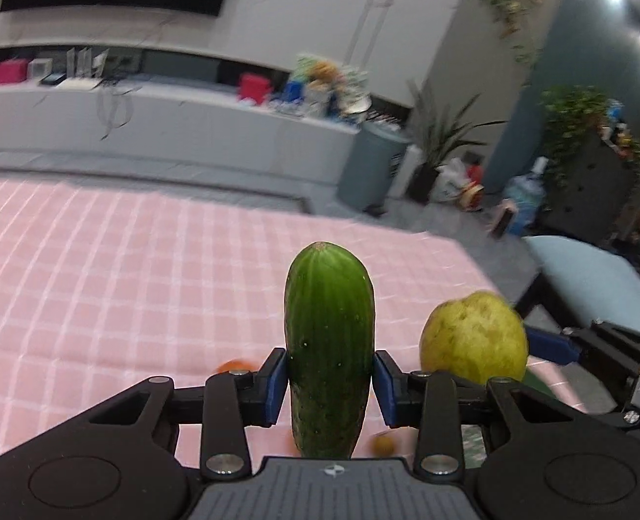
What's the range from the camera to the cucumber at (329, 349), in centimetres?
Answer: About 12.3 cm from the camera.
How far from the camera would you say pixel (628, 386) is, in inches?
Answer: 5.2 in.
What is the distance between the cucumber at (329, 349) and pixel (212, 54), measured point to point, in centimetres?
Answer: Around 182.6 cm, point to point.
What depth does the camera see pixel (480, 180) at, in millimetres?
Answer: Depth: 2391 mm.
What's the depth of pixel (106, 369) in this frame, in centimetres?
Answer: Its depth is about 29.4 cm.
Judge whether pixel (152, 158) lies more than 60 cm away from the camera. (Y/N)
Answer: Y
